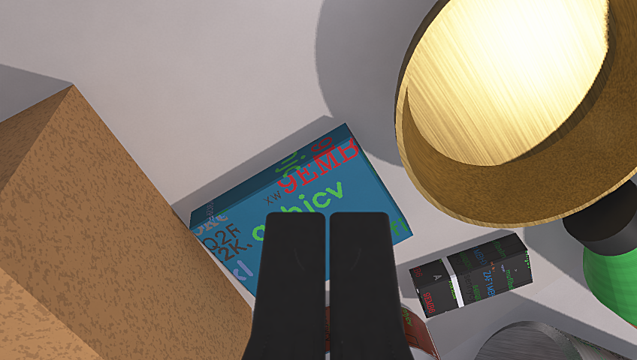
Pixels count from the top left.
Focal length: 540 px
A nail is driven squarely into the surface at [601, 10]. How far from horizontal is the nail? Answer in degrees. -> 90
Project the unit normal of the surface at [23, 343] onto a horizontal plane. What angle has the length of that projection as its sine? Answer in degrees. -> 0
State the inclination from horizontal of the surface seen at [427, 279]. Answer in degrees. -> 89
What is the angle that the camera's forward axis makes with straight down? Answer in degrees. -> 33
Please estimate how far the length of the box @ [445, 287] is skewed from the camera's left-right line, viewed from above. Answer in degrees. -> 19
